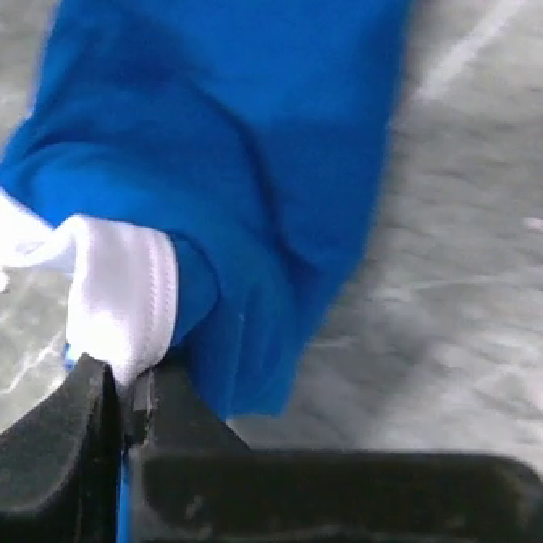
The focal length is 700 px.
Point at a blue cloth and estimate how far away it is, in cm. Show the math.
Pixel: (199, 133)
Edges: (48, 38), (383, 167)
Apparent size = √((383 - 48)² + (167 - 38)²) = 359 px
Real size ≈ 11.5 cm
Distance = focal length · real size / apparent size = 700 · 11.5 / 359 = 22.4 cm
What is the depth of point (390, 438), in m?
0.22
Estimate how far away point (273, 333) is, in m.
0.19
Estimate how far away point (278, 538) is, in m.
0.03
